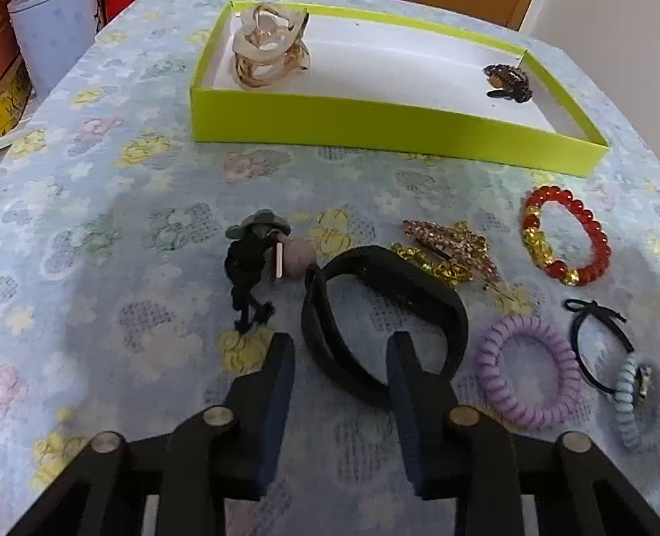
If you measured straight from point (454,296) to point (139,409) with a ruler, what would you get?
About 12 centimeters

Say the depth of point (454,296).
About 14 centimeters

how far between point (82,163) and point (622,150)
About 45 centimeters

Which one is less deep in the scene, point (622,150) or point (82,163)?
Point (82,163)

